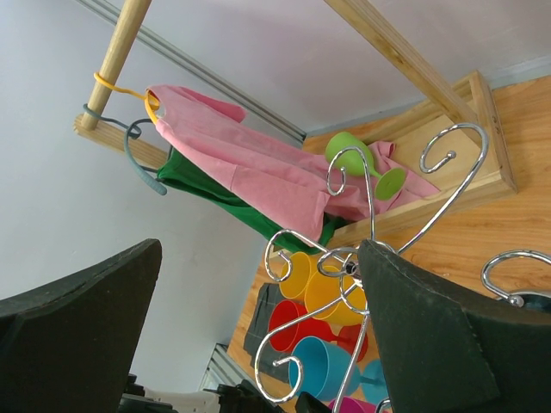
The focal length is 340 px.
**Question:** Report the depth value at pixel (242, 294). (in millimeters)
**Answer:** The depth is 1072 mm.

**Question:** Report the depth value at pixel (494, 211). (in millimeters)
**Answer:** The depth is 518 mm.

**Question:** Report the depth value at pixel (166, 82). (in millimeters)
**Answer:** The depth is 946 mm.

